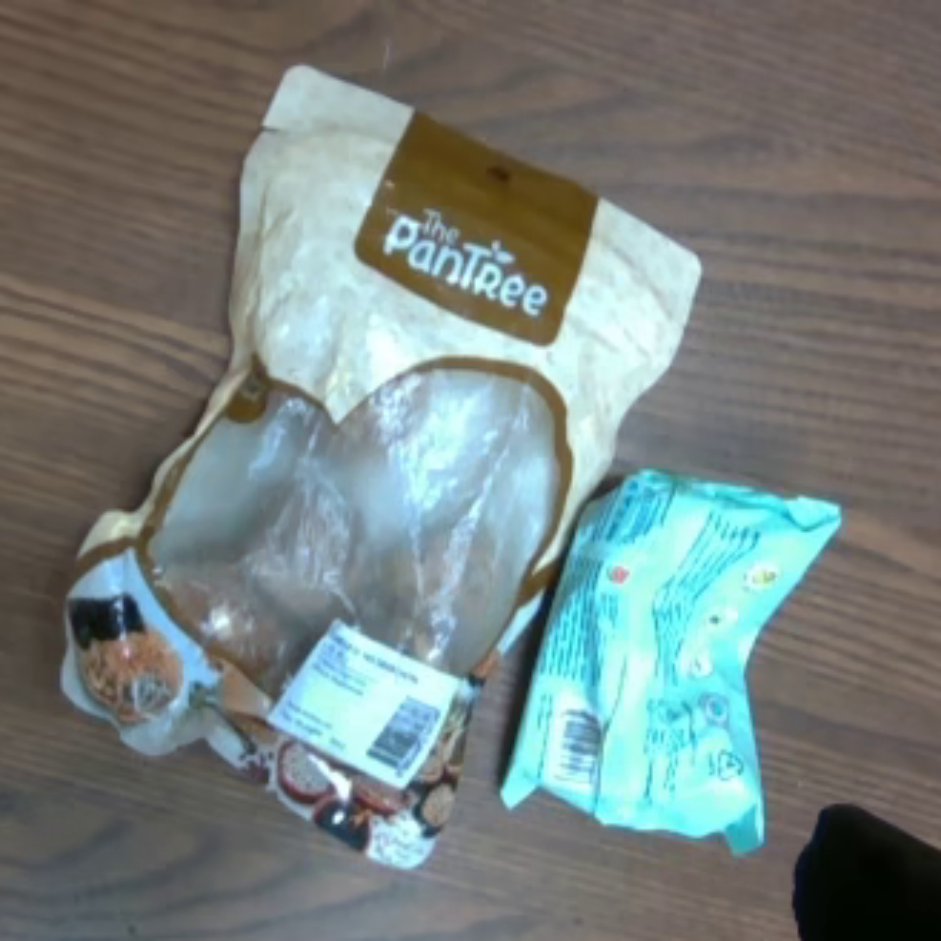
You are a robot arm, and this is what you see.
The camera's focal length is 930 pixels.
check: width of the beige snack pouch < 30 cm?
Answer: yes
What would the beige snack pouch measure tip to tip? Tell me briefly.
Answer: About 21.1 cm.
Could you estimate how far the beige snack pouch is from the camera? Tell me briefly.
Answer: Looks like 27.4 cm.
